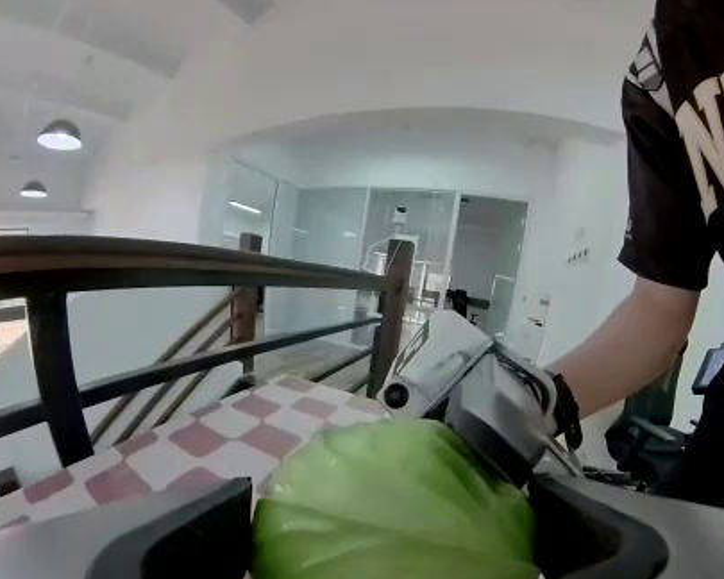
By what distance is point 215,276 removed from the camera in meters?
0.548

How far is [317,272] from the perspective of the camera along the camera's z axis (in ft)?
2.937

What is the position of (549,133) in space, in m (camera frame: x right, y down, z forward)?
(1.211, -1.134, 1.532)

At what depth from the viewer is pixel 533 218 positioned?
310.0 centimetres

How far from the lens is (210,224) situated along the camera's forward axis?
3255mm

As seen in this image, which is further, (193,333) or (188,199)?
(188,199)

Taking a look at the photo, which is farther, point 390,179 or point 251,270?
point 390,179

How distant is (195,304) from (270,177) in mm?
2921

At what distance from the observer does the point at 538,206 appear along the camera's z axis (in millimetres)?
3064

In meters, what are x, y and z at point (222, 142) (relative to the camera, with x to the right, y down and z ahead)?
(-1.473, -1.602, 2.703)

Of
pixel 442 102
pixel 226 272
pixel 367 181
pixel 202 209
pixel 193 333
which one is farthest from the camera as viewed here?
pixel 367 181

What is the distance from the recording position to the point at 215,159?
125.17 inches

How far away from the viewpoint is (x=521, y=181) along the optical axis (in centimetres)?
314.4

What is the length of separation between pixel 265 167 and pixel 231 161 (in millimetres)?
641

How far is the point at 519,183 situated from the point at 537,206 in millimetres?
378

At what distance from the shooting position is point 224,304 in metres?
2.389

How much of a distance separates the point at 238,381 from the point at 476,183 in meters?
3.668

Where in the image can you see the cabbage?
(397, 570)
